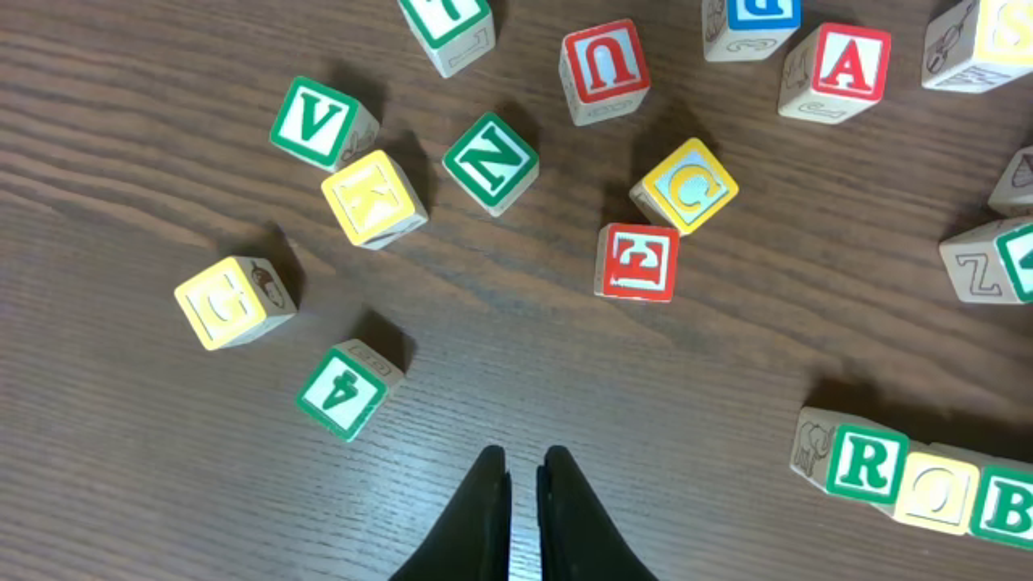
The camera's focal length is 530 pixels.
Input: Need depth of the cube at (489, 160) from the camera. Answer in millimetres.
Output: 213
Input: Quick one: is the red-edged block at (636, 260) under 20 mm wide?
Output: nope
Input: What is the depth value of the wooden block at (234, 300)? Answer in millimetres.
Output: 216
